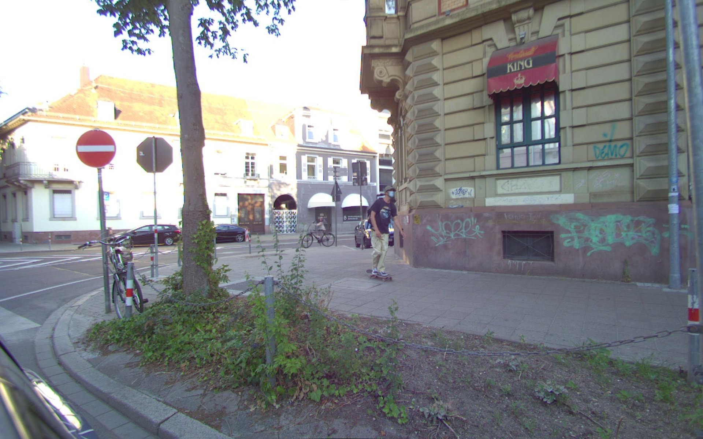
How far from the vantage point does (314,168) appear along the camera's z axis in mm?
36612

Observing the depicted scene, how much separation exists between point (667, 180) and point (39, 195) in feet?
106

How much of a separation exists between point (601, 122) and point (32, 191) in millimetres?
31473

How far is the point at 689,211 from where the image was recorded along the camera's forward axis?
218 inches

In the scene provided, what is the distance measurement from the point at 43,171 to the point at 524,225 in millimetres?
30296

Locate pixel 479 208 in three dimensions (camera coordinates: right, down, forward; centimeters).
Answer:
(268, -19, 734)

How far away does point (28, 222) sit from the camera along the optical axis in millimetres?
25177

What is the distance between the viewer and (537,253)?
273 inches

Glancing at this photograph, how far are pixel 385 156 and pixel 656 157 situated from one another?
37134 mm

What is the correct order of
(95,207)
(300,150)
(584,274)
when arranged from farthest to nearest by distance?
1. (300,150)
2. (95,207)
3. (584,274)

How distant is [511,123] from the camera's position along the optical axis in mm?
7268

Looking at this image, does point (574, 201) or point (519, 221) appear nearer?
point (574, 201)

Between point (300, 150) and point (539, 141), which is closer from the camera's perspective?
point (539, 141)

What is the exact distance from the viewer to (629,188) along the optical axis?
6.07 meters

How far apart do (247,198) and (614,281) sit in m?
30.2

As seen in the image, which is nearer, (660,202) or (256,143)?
(660,202)

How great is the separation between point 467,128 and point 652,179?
3211 millimetres

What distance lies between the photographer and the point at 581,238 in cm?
632

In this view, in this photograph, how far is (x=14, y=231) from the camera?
2589cm

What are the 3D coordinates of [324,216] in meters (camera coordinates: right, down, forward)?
(-2.35, -0.23, 39.90)

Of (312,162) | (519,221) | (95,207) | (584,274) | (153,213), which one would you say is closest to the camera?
(584,274)

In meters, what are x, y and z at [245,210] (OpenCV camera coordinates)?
(-9.00, -0.63, 32.77)

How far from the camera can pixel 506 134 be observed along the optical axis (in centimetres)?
728
